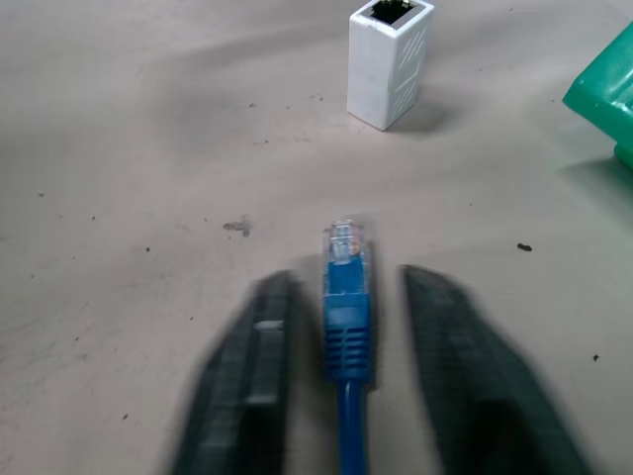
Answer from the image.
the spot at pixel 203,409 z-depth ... 6.2 cm
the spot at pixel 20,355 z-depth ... 9.9 cm
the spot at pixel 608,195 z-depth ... 12.1 cm
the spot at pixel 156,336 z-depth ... 10.1 cm
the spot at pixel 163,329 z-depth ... 10.2 cm
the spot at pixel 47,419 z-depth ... 9.1 cm
